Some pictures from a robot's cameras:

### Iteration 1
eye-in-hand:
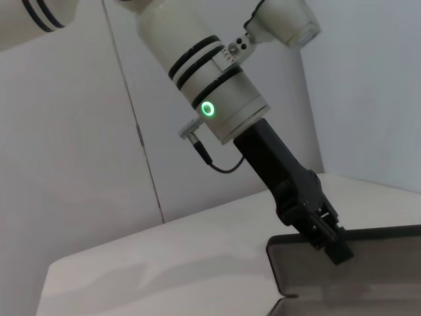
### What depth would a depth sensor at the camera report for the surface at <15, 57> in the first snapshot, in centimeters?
around 73.1 centimeters


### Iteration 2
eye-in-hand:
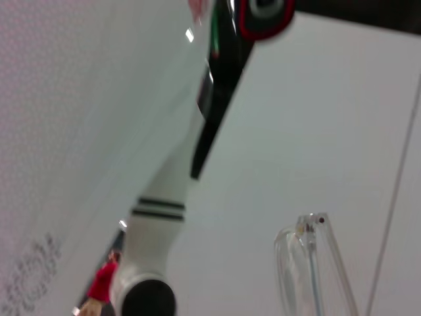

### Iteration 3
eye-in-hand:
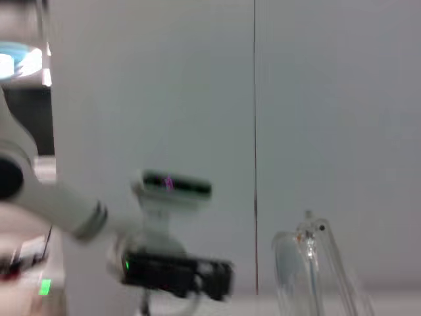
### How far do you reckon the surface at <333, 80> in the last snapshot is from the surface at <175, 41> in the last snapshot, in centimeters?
around 30.8 centimeters

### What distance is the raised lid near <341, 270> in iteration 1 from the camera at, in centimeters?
around 43.1 centimeters

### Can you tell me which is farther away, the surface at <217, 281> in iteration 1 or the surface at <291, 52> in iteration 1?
the surface at <291, 52> in iteration 1

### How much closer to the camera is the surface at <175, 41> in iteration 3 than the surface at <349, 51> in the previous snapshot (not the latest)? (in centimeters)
30.2 centimeters

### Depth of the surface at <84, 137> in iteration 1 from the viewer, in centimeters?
around 79.2 centimeters

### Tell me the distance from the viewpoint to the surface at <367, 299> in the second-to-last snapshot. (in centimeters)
around 75.2 centimeters

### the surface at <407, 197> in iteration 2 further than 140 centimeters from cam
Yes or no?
no

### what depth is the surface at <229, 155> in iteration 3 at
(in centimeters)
around 78.3 centimeters

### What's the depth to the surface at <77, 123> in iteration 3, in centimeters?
around 77.0 centimeters

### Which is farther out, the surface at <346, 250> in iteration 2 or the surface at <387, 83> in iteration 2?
the surface at <387, 83> in iteration 2

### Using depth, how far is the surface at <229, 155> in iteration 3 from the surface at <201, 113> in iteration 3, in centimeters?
around 9.8 centimeters

